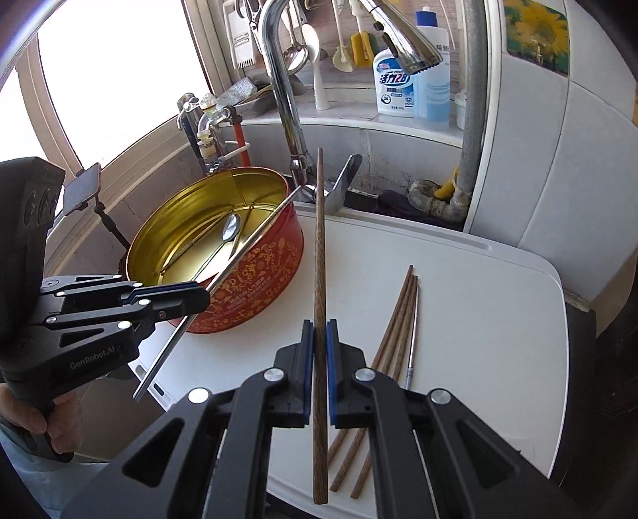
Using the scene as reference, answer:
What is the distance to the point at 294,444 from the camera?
0.184 metres

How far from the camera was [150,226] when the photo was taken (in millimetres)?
344

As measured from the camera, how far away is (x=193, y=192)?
0.396 meters

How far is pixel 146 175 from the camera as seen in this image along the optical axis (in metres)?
0.500

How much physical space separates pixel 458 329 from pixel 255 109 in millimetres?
636

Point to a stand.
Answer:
(101, 209)

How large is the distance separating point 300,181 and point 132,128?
53.5 centimetres

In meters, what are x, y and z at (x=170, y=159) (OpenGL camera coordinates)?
(-0.421, 0.296, -0.539)

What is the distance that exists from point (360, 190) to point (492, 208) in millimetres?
286

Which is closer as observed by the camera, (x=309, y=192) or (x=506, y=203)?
(x=506, y=203)

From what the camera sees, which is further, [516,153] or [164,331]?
[164,331]

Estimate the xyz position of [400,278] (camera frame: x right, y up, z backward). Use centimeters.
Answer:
(9.7, -1.6, -28.9)

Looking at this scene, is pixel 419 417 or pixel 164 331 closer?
pixel 419 417

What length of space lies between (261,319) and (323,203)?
16.2cm

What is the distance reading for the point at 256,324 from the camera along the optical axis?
28.1cm

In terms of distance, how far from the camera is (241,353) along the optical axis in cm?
25.8

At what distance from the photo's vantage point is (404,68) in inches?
7.08

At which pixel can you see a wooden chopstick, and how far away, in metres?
(319, 255), 0.160 metres

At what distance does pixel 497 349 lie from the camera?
203 mm
